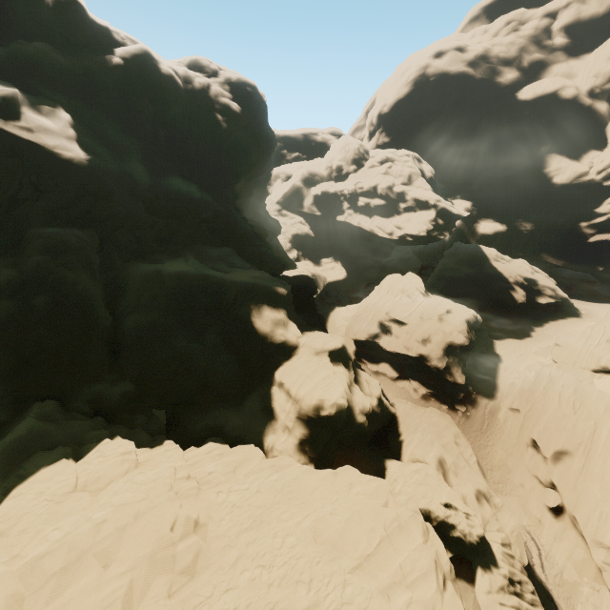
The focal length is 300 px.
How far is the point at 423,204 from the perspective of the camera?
2121 inches

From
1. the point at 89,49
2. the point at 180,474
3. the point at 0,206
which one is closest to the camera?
the point at 180,474

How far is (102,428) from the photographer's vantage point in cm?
1730

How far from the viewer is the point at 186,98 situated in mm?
34906

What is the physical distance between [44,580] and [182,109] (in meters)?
40.5

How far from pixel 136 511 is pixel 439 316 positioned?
3731cm

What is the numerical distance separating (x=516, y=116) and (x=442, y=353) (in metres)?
78.5

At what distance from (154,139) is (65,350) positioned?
80.0 feet

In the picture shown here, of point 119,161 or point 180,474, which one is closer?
point 180,474

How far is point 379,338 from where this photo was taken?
39844 millimetres

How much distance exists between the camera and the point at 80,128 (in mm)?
24562

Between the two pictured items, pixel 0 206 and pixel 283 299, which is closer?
pixel 0 206

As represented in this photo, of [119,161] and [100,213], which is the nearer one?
[100,213]

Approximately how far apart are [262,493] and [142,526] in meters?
5.18

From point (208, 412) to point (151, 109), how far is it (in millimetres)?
31673

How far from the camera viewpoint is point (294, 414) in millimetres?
22234

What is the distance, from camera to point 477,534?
18.6 m

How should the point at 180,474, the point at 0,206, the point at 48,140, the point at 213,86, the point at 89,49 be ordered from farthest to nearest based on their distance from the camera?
the point at 213,86 → the point at 89,49 → the point at 48,140 → the point at 0,206 → the point at 180,474

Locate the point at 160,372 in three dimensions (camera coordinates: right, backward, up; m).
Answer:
(-10.60, -22.39, -4.93)

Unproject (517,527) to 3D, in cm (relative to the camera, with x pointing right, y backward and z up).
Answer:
(1493, -2147, -1567)

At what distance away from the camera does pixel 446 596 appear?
13.6m

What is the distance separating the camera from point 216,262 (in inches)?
1217

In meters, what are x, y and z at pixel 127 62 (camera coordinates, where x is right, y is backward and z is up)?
(-17.92, -30.75, 24.46)
